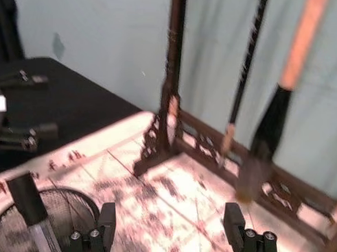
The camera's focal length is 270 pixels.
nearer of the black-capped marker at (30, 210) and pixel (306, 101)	The black-capped marker at (30, 210)
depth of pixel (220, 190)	388 mm
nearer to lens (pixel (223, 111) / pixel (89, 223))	Pixel (89, 223)
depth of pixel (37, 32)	763 mm
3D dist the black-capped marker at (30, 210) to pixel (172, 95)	193 mm
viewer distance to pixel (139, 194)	369 mm
